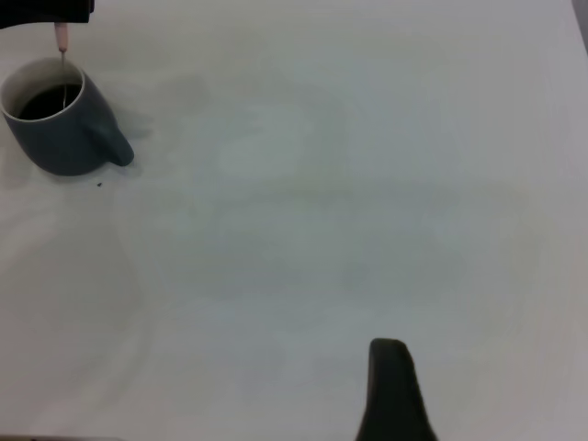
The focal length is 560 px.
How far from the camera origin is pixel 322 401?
1.362 ft

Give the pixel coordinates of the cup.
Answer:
(60, 138)

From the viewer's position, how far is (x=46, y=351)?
0.440 metres

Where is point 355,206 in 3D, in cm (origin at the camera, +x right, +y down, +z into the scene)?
(5.9, -1.7, 49.5)

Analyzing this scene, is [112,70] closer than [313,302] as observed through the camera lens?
No

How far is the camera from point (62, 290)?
0.464 m

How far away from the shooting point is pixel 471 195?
0.497 meters

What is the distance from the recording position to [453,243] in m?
0.475

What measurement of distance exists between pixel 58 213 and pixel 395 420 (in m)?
0.466

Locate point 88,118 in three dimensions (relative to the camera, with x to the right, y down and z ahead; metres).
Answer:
(-0.167, -0.090, 0.471)

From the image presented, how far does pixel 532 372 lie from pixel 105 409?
31.9cm

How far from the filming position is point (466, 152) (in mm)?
520

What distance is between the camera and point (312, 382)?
422 mm

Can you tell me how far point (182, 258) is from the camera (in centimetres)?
47.5

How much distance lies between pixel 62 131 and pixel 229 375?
24.1 centimetres

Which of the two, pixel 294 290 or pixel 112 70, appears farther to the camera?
pixel 112 70

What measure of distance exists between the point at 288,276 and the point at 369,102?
202 mm
